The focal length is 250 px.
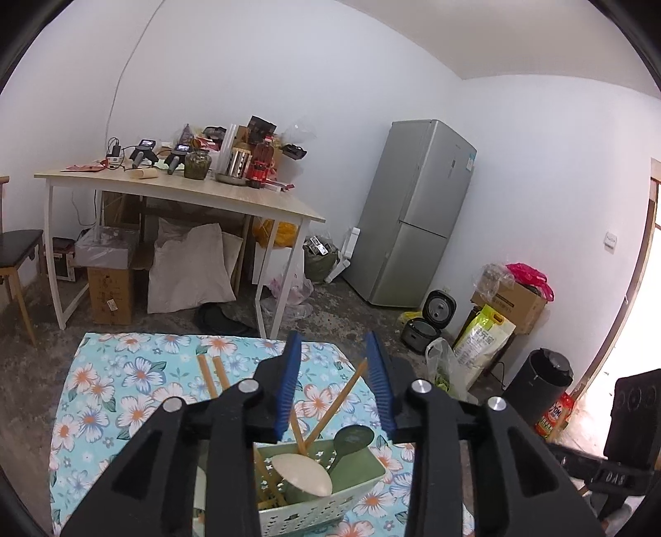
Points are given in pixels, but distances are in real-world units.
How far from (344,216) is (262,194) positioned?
138.8 cm

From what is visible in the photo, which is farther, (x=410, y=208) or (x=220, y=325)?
(x=410, y=208)

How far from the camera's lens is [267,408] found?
69 millimetres

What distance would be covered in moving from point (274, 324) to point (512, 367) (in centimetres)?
172.9

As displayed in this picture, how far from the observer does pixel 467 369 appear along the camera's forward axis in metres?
1.304

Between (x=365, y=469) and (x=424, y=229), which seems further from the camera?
(x=424, y=229)

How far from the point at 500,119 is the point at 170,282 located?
9.707ft

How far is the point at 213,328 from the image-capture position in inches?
47.54

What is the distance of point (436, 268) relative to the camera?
7.265ft

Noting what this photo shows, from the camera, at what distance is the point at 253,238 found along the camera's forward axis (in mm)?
1721

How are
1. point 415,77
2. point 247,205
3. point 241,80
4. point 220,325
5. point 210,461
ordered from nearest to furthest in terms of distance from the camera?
1. point 210,461
2. point 247,205
3. point 220,325
4. point 241,80
5. point 415,77

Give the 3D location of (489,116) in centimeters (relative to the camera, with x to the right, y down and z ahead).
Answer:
(158.8, -161.8, 177.9)

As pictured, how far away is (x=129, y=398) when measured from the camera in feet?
0.823

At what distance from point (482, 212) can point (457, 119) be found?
1.180m

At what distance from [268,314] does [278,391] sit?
148.3cm

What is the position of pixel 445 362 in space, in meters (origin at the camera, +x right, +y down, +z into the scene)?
(0.595, 0.430, 1.174)

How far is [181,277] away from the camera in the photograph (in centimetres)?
119.9

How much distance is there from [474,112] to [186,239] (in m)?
2.859

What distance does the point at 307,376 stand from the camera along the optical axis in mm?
445

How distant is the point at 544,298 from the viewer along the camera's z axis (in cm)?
125.0

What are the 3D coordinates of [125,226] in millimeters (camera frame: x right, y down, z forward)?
(-1070, -273, 989)

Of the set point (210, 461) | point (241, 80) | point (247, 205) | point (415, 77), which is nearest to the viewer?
point (210, 461)
